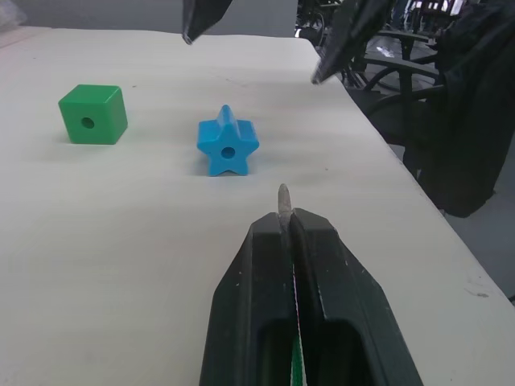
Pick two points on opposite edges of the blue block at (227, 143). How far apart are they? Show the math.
Physical span: about 3.6 cm
Opposite edges: (217, 118), (242, 175)
Span in pixels = sqrt((242 - 217)^2 + (175 - 118)^2) = 62 px
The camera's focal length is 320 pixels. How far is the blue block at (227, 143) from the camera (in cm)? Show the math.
Depth = focal length * physical span / span in pixels = 320 * 3.6 / 62 = 18.6 cm
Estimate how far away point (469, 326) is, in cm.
11.4
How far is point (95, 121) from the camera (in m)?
0.194
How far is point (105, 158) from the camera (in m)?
0.191
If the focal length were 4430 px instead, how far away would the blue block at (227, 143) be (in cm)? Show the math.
Depth = focal length * physical span / span in pixels = 4430 * 3.6 / 62 = 257.2 cm
